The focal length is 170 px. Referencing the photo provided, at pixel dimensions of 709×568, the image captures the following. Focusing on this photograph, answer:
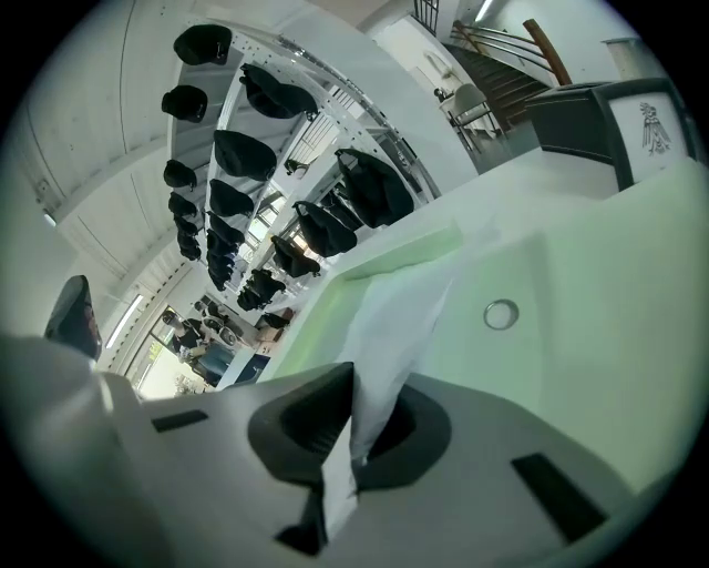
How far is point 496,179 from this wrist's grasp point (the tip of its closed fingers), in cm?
35.7

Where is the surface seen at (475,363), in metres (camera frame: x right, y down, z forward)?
(0.090, 0.060, 0.100)

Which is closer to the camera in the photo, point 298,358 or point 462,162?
point 298,358

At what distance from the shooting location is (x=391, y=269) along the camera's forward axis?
0.744ft

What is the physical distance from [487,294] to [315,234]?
533 millimetres

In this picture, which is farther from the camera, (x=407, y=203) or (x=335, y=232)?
(x=335, y=232)

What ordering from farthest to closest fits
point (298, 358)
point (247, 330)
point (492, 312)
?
point (247, 330), point (298, 358), point (492, 312)

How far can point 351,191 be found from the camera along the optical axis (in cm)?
41.3

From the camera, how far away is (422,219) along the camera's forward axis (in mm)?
316

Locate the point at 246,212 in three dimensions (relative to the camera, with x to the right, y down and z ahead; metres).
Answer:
(-0.483, -0.312, 0.646)

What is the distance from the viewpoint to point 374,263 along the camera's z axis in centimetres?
22.6

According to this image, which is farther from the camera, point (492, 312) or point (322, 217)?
point (322, 217)

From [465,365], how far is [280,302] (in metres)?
1.391

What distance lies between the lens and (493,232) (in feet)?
0.521

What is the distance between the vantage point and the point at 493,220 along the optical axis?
0.552ft

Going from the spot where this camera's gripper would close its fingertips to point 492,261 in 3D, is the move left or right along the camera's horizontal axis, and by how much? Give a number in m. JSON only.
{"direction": "right", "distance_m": 0.146}

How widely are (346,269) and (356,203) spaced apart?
0.259 metres

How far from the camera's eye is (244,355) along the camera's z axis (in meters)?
1.115

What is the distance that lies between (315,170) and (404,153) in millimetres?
622

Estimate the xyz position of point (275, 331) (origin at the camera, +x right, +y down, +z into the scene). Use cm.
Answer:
(-152.2, 95.5, 299.5)

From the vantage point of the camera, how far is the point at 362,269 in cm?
24.0

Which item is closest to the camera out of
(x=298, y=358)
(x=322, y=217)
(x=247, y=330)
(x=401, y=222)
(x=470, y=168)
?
(x=298, y=358)

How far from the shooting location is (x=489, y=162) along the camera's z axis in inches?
49.27

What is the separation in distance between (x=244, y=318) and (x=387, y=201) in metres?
4.823

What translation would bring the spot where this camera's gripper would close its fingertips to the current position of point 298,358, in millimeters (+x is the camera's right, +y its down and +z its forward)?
(-65, 48, 95)

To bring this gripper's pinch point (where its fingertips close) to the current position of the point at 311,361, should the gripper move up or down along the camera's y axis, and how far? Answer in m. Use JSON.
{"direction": "down", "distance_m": 0.051}

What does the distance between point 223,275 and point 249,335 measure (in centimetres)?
348.0
